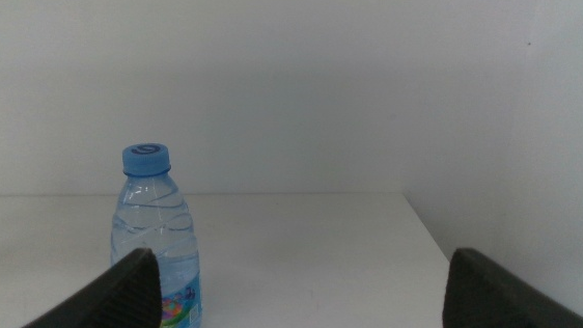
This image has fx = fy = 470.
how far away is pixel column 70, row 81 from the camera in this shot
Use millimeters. 574 millimeters
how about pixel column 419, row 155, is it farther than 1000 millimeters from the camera no
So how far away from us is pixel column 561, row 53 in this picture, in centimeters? 54.0 centimeters
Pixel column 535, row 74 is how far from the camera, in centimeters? 59.0 centimeters
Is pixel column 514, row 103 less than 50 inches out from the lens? yes
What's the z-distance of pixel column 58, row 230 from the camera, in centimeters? 54.1 centimeters
